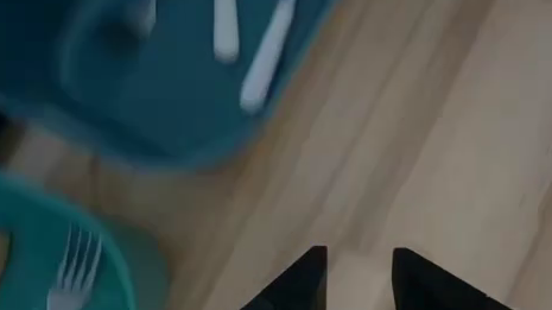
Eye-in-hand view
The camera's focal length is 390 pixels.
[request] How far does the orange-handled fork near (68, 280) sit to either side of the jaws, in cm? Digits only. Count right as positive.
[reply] -19.0
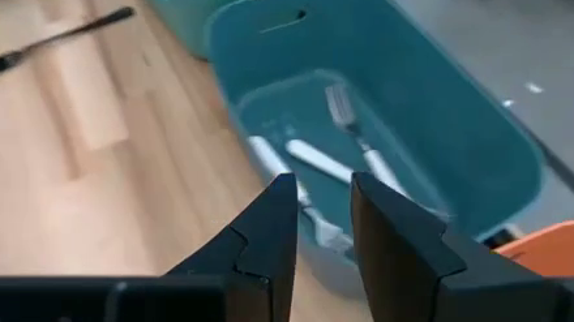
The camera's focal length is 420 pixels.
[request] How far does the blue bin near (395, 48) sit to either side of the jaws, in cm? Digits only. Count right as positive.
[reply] +9.6
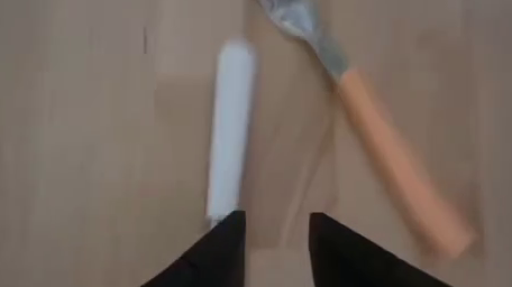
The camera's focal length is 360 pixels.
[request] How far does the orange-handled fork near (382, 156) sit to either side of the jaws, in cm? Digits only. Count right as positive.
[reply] +6.0
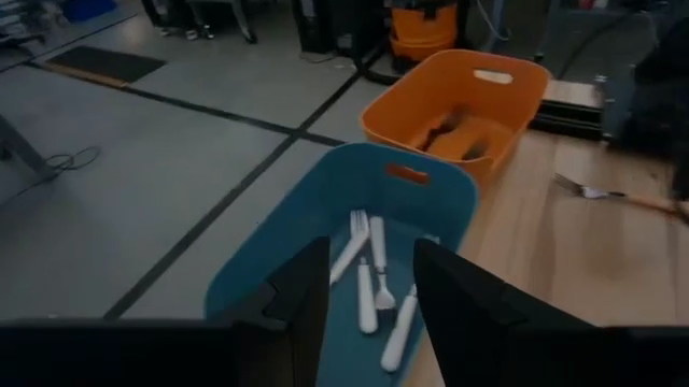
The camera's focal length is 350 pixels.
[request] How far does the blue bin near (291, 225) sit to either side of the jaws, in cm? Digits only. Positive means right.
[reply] -7.4
